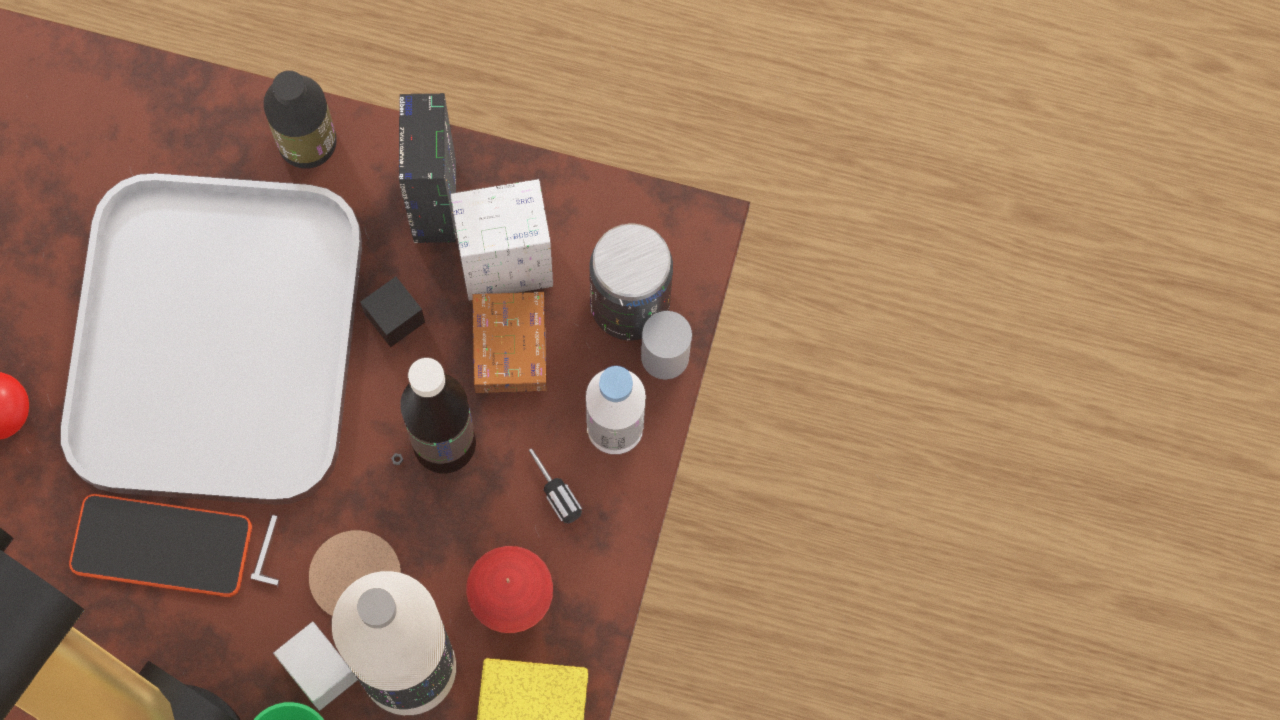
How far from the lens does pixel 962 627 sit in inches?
114.97

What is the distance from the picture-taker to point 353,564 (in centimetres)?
209.8

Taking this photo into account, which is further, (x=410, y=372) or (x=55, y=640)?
(x=410, y=372)

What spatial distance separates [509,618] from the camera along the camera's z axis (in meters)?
2.028

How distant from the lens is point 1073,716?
2.889 m

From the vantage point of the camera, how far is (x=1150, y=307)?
10.007 feet

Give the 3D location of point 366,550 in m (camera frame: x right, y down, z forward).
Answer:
(-0.256, 0.178, 2.102)

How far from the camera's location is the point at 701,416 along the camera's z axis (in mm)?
2996

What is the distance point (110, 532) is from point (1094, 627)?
4.515 ft

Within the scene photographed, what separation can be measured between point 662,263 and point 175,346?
1.587 ft

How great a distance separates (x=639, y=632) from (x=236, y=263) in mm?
941

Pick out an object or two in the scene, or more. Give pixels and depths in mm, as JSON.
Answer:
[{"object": "box", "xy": [503, 238], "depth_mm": 2060}, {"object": "cylinder", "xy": [666, 344], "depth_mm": 2094}]

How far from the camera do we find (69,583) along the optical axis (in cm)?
209.2

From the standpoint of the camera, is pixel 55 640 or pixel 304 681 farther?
pixel 304 681

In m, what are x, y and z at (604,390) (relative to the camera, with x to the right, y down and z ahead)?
(-0.032, 0.027, 1.995)

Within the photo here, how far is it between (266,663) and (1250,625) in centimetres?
142.5

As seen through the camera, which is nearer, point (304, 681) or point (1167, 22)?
point (304, 681)

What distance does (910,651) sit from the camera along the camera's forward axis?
291.0 centimetres
